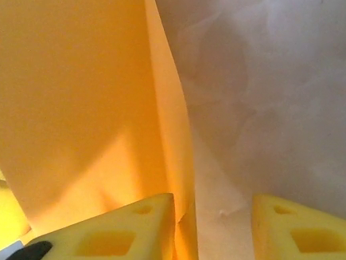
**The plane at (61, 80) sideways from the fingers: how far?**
5.6 cm to the left

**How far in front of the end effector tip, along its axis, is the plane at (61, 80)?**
3.7 cm

